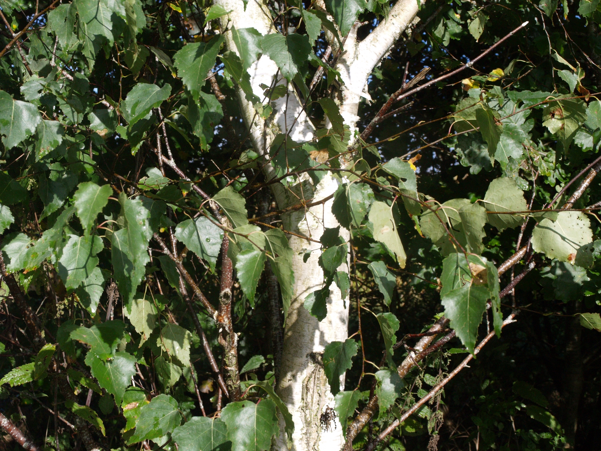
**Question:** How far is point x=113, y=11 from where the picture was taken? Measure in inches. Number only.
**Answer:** 15.1

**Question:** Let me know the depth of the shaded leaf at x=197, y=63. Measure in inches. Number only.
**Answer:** 14.2

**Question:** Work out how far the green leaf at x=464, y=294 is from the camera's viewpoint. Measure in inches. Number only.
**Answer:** 13.3

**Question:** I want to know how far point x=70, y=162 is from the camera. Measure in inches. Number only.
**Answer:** 18.0

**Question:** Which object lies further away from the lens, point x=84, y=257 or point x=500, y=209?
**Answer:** point x=500, y=209

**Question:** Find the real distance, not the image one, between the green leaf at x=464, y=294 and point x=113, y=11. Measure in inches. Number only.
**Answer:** 12.5

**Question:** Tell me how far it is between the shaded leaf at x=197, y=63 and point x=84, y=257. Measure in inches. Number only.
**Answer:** 6.1

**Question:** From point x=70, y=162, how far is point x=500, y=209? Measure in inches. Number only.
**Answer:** 14.3

